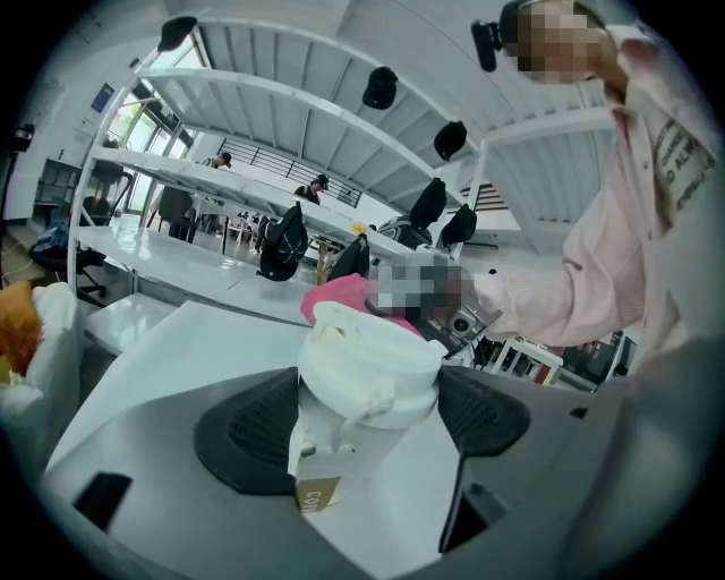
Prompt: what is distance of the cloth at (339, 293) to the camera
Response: I'd estimate 15.0 centimeters.

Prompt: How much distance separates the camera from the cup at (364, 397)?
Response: 5.8 centimeters from the camera.

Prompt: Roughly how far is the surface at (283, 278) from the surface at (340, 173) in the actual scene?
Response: Approximately 92.6 centimeters.

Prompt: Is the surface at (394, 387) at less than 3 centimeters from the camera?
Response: No.

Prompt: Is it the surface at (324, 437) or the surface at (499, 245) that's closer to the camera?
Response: The surface at (324, 437) is nearer.

